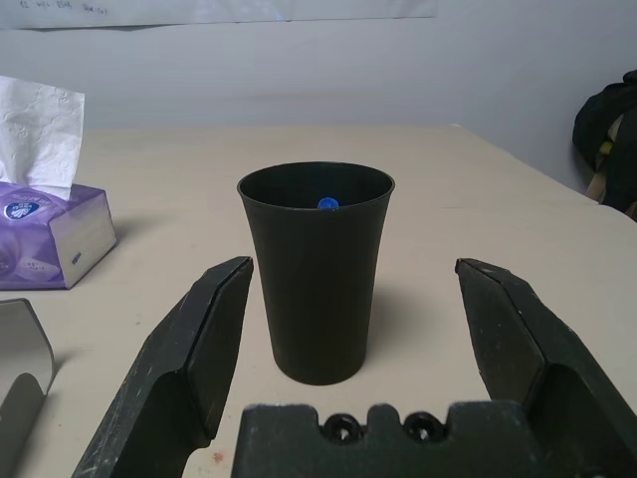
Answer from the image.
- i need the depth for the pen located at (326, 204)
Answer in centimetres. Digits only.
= 18.4
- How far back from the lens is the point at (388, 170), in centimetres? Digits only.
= 64.0
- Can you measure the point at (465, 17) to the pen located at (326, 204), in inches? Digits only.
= 49.6
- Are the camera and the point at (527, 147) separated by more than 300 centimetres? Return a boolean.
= False
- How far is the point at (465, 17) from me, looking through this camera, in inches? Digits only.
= 46.0
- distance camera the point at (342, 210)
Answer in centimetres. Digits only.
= 17.7
